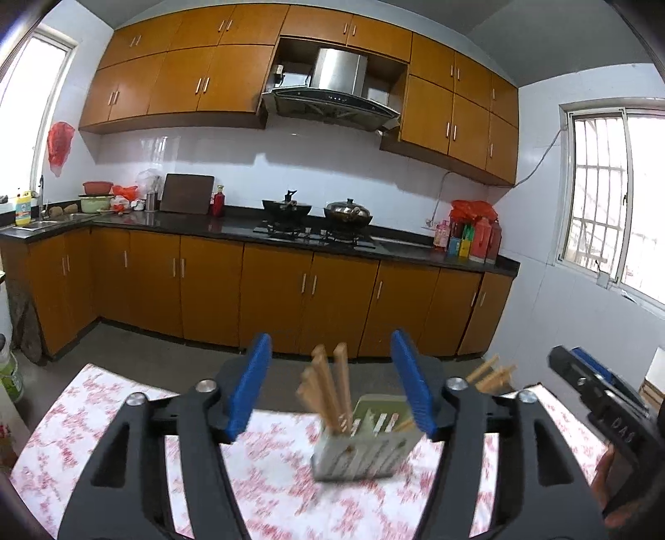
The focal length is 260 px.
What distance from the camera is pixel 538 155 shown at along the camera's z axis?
133.8 cm

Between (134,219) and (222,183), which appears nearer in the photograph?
(134,219)

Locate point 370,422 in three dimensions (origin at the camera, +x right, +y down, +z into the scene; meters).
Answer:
(0.050, 0.200, 0.292)

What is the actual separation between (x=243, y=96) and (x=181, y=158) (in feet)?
2.404

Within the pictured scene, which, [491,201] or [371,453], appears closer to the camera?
[371,453]

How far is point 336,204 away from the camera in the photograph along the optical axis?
155.3 cm

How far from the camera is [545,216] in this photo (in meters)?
1.330

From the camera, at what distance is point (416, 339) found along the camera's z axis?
161.6 centimetres

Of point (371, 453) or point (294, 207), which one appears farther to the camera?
point (294, 207)

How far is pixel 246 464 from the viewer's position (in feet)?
0.922

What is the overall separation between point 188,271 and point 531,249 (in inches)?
89.69

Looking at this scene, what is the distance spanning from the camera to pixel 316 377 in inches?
7.31

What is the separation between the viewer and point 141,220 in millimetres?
1248

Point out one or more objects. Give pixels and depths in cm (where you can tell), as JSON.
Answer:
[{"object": "dark counter", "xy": [233, 224]}, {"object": "pink floral cloth", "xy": [270, 478], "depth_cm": 26.9}, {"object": "pale slotted utensil holder", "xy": [366, 445], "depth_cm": 24.8}]

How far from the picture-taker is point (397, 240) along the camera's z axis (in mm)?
1972

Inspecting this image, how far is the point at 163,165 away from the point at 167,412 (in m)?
2.126

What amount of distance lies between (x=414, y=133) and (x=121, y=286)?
2116 mm

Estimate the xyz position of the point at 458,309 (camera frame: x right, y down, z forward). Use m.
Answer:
(0.870, 0.269, 1.596)
